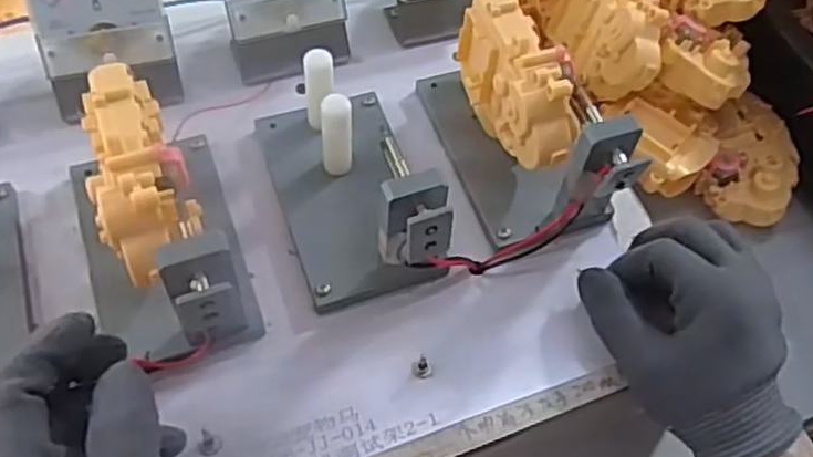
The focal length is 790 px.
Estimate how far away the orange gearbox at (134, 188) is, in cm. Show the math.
Edge pixels: (88, 74), (157, 281)
Physical size ≈ 9.3 cm
Apparent size = √((157 − 88)² + (281 − 74)²) = 218 px
Distance from the camera = focal length × physical size ÷ apparent size = 790 × 9.3 ÷ 218 = 33.7 cm
